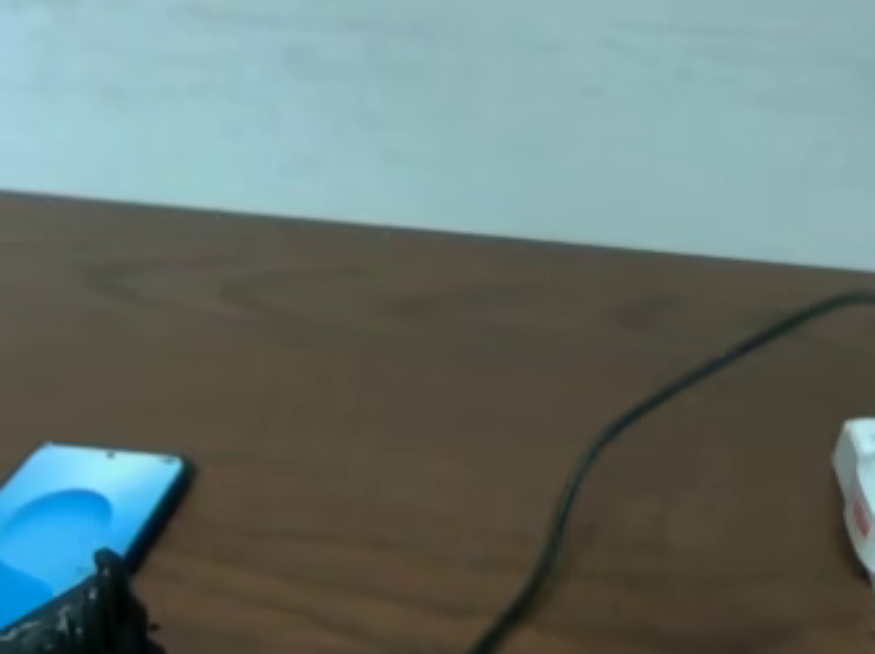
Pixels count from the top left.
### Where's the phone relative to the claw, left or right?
Left.

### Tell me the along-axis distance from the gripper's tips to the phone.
About 22.2 centimeters.

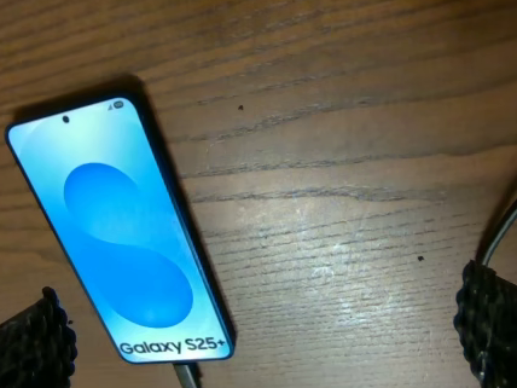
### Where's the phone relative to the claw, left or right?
Left.

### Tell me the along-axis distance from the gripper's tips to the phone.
About 9.6 centimeters.

